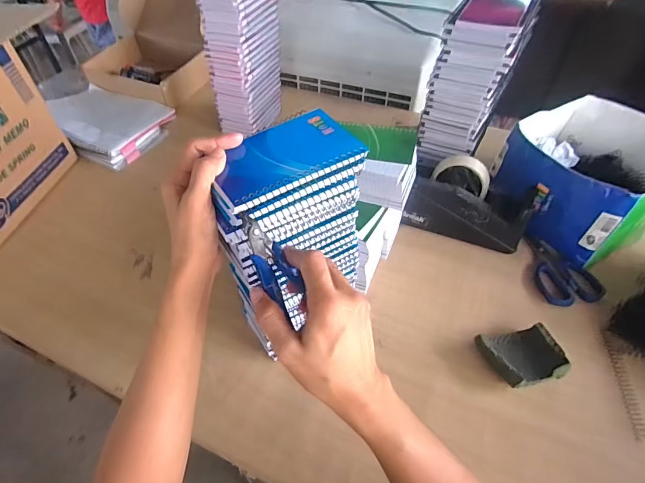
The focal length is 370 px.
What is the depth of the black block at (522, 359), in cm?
48.3
